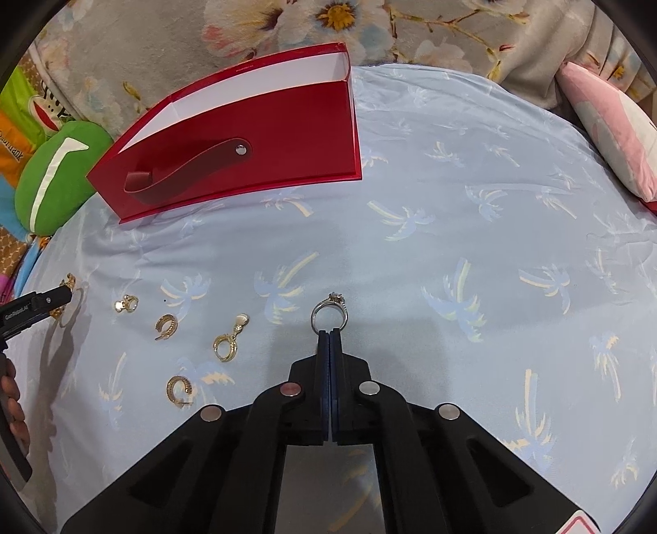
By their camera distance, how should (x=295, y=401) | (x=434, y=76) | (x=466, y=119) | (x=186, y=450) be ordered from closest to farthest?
(x=186, y=450) → (x=295, y=401) → (x=466, y=119) → (x=434, y=76)

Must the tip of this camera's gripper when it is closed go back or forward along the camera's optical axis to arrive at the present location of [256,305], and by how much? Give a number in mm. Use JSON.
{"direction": "forward", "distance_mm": 22}

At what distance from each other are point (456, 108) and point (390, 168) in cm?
22.1

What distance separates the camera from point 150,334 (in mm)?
147

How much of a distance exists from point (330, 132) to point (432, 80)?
32.0cm

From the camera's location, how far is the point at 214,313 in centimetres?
15.1

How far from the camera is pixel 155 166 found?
194 millimetres

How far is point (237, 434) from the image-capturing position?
64 mm

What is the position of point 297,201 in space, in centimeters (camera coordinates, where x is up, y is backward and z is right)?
(6.3, -20.8, -2.8)

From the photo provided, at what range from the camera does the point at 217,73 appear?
0.29 m

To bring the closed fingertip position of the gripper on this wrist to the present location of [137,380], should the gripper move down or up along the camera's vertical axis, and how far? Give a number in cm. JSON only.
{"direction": "down", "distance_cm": 3.5}

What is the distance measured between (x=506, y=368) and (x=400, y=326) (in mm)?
65

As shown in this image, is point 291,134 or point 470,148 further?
point 470,148

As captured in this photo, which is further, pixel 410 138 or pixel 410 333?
pixel 410 138

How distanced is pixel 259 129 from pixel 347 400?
196mm

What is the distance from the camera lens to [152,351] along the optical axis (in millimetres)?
139

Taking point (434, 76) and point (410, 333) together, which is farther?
point (434, 76)

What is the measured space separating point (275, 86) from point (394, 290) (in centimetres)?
38.6

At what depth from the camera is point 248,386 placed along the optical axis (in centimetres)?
12.1

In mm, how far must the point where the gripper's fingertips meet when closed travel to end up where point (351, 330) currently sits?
14

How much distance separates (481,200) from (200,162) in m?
0.24

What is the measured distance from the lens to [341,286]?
0.15m

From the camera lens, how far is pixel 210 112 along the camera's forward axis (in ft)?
0.51

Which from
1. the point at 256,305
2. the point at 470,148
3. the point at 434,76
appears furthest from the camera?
the point at 434,76

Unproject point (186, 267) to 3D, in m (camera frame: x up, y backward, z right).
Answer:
(0.007, -0.180, -0.115)

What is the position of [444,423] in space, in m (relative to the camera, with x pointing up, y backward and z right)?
(-0.043, -0.060, 0.033)

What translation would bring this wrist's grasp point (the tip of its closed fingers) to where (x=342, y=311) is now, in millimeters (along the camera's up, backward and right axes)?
(17, -12, 6)
